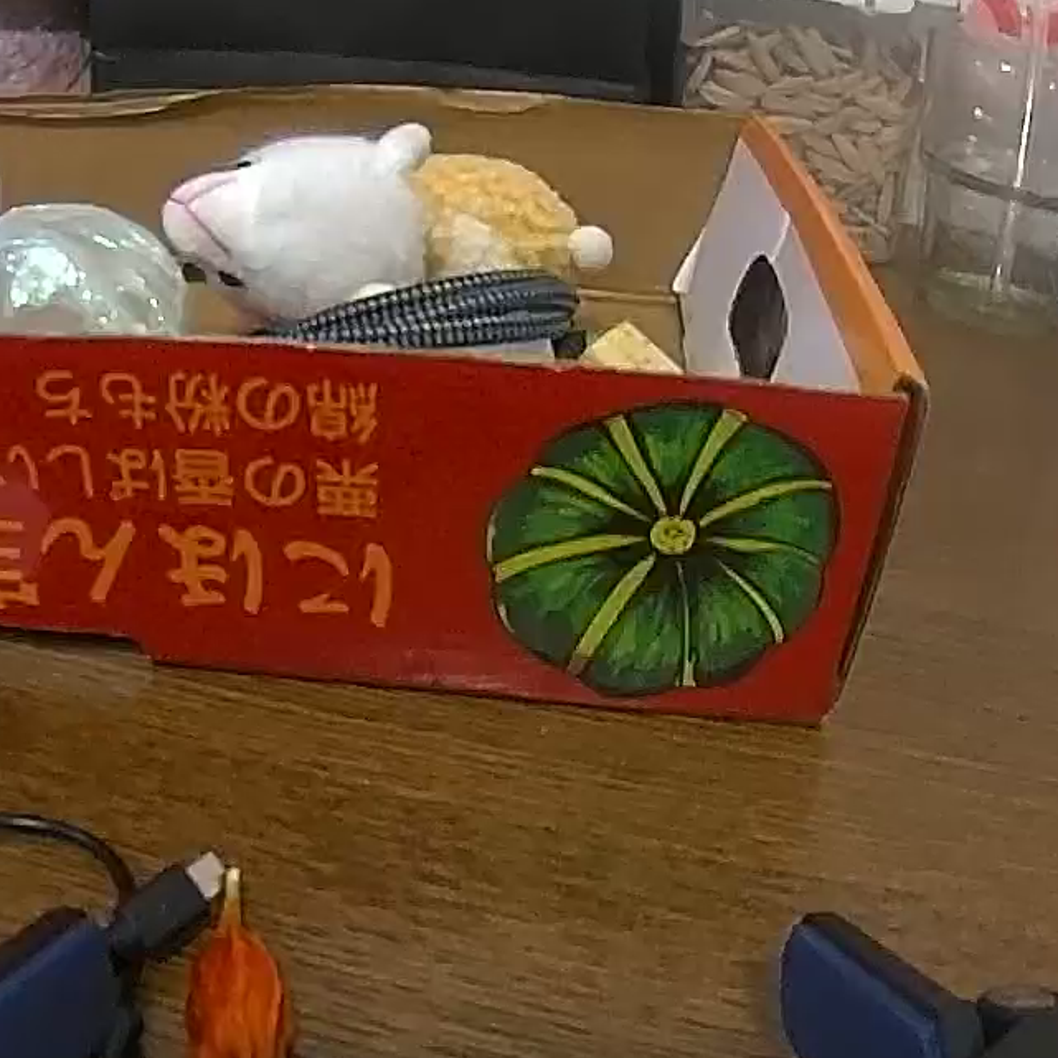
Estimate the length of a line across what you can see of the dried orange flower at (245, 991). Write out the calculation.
Real span ≈ 1.4 cm
Edges: (185, 991), (289, 991)
Apparent span = 289 - 185 = 104 px
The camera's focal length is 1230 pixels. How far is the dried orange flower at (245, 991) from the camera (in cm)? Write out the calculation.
Distance from the camera = focal length · real span / apparent span = 1230 · 1.4 / 104 = 16.6 cm
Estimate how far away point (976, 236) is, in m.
0.42
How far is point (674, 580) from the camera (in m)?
0.21
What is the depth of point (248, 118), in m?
0.38
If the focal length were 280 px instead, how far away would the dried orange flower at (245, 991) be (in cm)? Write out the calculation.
Distance from the camera = focal length · real span / apparent span = 280 · 1.4 / 104 = 3.8 cm
